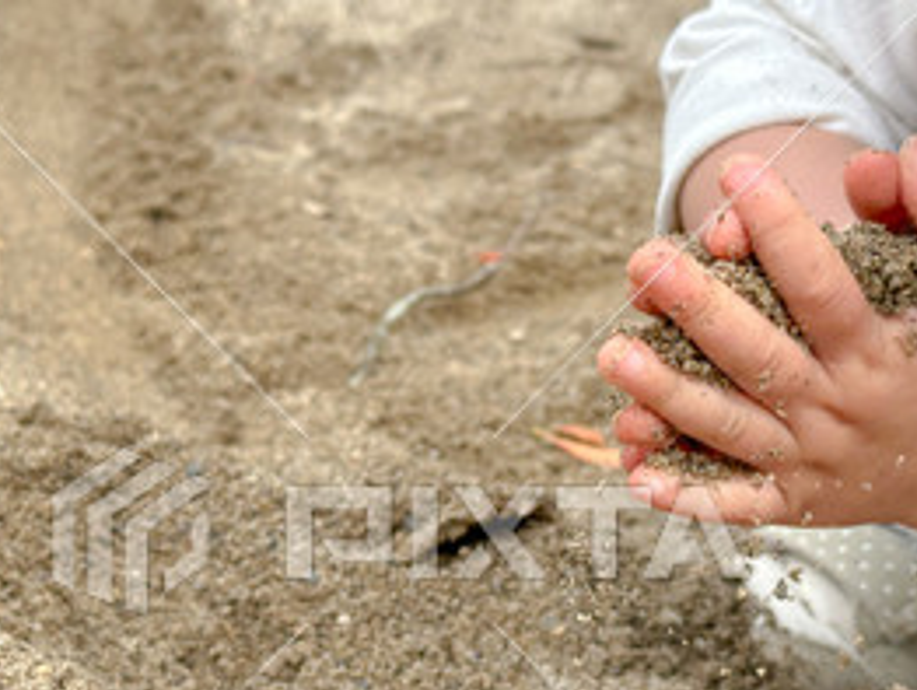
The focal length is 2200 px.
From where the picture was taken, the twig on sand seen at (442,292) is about 747 mm away.
